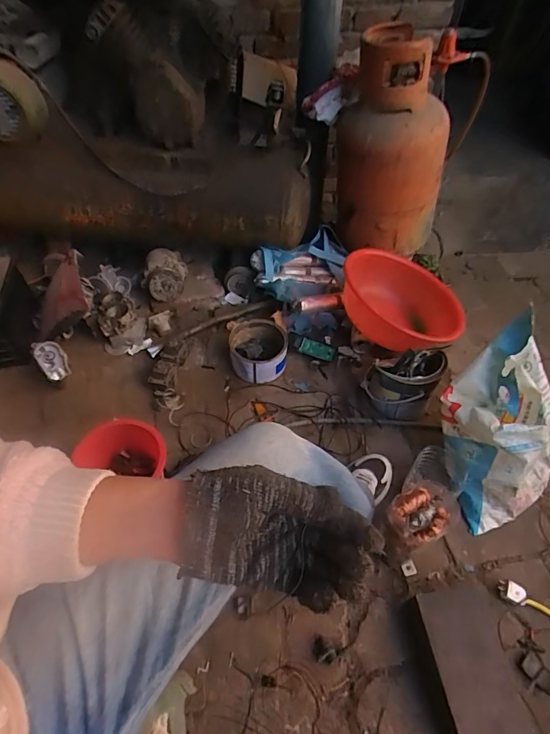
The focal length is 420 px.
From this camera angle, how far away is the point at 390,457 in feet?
3.12

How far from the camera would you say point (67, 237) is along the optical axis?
1.20 metres

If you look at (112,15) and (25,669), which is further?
(112,15)

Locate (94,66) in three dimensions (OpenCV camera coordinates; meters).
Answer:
(-0.395, -0.656, 0.921)

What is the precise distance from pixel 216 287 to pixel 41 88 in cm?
64.1

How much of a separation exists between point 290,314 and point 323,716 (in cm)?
87.7

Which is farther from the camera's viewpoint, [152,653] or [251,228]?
[251,228]

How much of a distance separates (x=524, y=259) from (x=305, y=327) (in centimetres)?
89.1

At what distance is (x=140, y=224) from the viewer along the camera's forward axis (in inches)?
44.88

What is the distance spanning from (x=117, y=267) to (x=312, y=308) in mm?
624

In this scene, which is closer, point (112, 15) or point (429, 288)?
point (112, 15)

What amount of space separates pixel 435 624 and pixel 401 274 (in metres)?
0.88

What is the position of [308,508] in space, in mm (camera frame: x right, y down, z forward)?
(24, 99, 296)

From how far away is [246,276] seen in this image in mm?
1287

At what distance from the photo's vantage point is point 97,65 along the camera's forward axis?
92.2cm

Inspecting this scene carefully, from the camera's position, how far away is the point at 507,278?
1.43m

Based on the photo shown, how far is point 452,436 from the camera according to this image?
0.90 metres

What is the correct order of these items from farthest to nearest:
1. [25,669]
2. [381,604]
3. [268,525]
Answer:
1. [381,604]
2. [25,669]
3. [268,525]

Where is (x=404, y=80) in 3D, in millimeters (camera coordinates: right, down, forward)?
(364, -806, 1186)

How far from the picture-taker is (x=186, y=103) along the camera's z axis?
0.94 meters

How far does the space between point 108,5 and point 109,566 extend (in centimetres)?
99.3

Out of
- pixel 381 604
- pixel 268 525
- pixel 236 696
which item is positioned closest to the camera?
pixel 268 525

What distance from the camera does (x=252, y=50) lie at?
4.171ft
